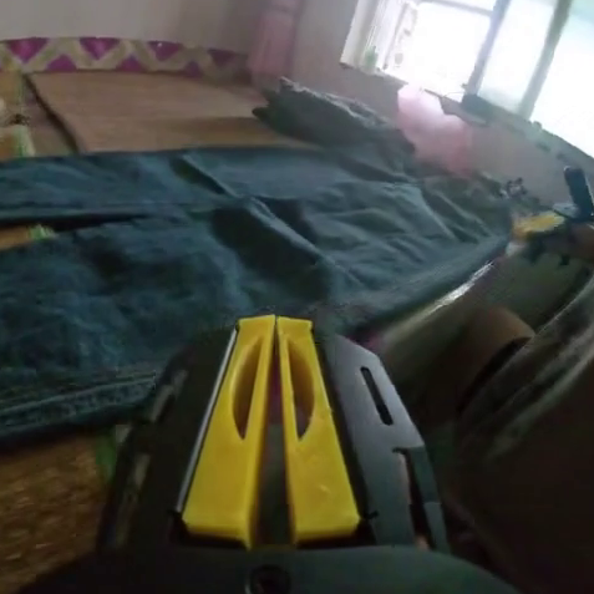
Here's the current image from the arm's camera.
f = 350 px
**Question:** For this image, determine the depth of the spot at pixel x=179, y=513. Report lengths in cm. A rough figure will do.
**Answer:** ~6 cm

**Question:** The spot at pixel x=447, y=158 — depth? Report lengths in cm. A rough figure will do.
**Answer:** ~141 cm

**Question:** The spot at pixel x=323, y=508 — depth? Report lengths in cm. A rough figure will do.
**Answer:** ~6 cm

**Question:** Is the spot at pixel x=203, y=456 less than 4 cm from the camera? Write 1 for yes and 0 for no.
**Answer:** 0

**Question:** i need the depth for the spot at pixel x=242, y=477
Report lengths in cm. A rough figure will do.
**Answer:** ~7 cm

